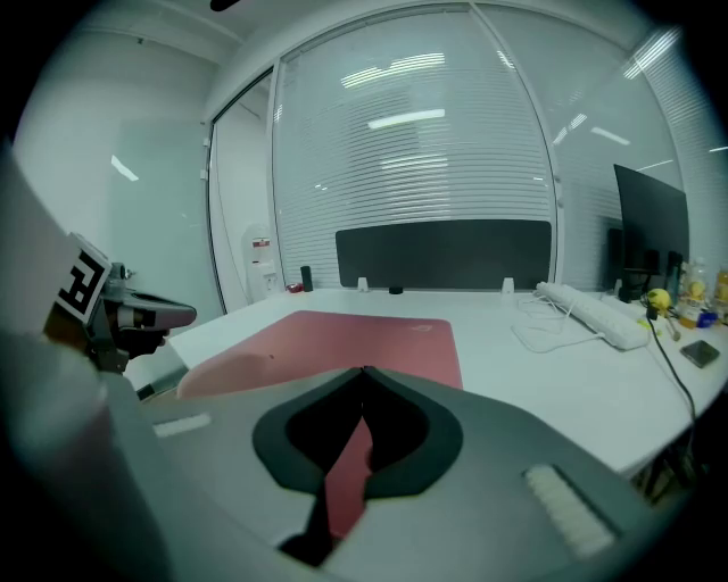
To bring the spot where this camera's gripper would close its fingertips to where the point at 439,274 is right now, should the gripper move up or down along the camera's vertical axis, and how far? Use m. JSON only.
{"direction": "up", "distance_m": 0.087}

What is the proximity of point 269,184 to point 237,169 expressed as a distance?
1450 millimetres

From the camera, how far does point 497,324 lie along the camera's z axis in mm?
323

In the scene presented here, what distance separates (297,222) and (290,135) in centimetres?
47.3

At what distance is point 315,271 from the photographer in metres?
0.80

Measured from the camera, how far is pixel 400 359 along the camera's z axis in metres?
0.26

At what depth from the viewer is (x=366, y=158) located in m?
0.59

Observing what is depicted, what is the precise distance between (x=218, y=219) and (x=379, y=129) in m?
1.82

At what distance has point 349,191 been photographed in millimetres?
649

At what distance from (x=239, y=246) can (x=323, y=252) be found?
158.8 cm

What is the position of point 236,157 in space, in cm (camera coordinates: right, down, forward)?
(-148.1, -148.0, 145.8)

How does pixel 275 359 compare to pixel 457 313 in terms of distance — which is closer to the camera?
pixel 275 359

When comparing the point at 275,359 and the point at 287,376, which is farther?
the point at 275,359

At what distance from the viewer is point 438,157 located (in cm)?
49.9

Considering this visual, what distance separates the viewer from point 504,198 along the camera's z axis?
45.3 cm

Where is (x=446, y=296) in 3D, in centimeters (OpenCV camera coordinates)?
(27.6, 3.9, 53.9)

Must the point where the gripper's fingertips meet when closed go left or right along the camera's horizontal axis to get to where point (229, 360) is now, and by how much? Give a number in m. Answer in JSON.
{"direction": "left", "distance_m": 0.250}

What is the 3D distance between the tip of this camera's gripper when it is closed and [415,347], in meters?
0.21

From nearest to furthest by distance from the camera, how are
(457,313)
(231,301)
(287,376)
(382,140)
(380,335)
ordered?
1. (287,376)
2. (380,335)
3. (457,313)
4. (382,140)
5. (231,301)

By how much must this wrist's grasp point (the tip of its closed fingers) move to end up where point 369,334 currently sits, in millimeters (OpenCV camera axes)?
(19, 52, 242)

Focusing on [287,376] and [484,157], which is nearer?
[287,376]

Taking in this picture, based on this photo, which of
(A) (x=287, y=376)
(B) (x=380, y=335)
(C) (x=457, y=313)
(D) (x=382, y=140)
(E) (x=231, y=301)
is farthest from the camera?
(E) (x=231, y=301)

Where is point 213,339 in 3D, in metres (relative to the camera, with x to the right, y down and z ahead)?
(-0.390, 0.144, 0.354)

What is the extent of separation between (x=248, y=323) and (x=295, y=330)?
0.628ft

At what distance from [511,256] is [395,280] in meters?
0.41

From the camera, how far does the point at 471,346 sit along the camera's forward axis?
27.2 cm

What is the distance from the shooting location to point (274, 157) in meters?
0.74
